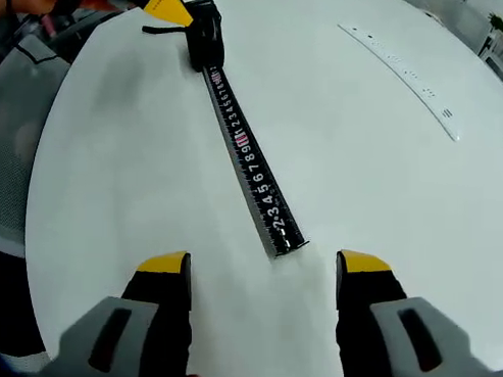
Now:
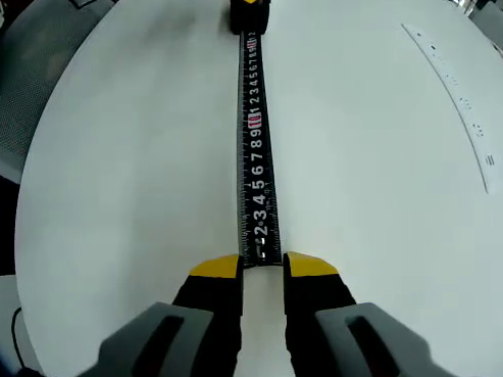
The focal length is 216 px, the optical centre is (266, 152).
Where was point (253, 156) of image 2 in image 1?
[251, 168]
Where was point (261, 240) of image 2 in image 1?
[281, 231]
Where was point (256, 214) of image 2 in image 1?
[270, 211]
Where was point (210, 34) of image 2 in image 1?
[175, 76]
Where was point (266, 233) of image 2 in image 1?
[284, 224]
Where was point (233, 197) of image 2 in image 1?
[242, 208]
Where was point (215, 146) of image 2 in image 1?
[211, 171]
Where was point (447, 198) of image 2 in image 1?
[418, 157]
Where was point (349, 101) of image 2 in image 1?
[310, 104]
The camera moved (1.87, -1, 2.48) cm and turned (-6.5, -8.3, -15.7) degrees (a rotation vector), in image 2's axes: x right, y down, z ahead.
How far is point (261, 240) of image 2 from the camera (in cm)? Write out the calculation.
Same point in image 1: (281, 231)
Lens distortion: too large to triangulate
Estimated depth ≈ 11.7 cm
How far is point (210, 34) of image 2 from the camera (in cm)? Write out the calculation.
Same point in image 1: (175, 76)
Lens distortion: too large to triangulate
Estimated depth ≈ 22.8 cm
